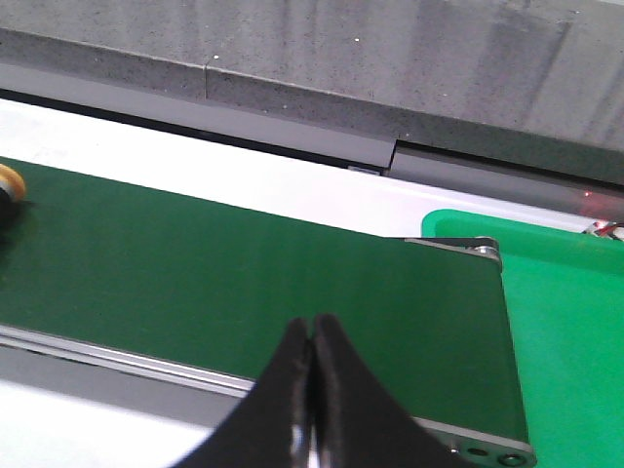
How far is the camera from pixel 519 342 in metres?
0.408

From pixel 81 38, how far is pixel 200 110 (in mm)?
142

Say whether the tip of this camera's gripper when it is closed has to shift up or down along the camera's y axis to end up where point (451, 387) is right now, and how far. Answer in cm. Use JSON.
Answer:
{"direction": "down", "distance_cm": 6.8}

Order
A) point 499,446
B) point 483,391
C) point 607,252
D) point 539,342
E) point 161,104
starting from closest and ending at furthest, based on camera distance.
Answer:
1. point 499,446
2. point 483,391
3. point 539,342
4. point 607,252
5. point 161,104

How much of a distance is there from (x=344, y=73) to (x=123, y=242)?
1.062 ft

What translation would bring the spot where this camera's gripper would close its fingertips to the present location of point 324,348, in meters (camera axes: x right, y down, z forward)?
(0.000, -0.007, -0.022)

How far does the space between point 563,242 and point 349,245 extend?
0.242 metres

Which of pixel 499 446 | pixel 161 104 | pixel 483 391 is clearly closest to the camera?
pixel 499 446

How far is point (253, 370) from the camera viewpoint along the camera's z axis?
0.287 m

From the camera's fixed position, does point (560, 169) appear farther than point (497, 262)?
Yes

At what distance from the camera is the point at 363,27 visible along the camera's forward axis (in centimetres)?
66.6

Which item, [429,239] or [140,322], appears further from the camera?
[429,239]

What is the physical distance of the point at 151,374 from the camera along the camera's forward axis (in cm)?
28.7

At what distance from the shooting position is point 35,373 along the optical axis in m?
0.336

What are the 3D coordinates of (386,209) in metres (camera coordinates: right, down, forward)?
(0.085, -0.015, 0.526)

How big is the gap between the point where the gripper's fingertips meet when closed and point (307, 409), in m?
0.039

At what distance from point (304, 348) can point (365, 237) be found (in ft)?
0.964

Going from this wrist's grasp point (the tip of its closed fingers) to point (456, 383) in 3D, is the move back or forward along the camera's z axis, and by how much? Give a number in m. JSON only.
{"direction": "forward", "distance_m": 0.180}

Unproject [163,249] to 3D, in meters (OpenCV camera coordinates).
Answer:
(-0.105, 0.019, 0.349)

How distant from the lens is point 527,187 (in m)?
0.558

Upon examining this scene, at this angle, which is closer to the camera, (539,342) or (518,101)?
(539,342)

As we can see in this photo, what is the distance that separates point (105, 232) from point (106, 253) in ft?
0.072

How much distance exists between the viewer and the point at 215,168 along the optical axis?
0.540 m

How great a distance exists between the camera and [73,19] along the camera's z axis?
0.554m

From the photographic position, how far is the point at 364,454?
6.2 cm

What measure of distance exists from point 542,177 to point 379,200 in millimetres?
187

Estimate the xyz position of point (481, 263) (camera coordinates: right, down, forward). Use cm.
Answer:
(13.5, 3.2, 37.8)
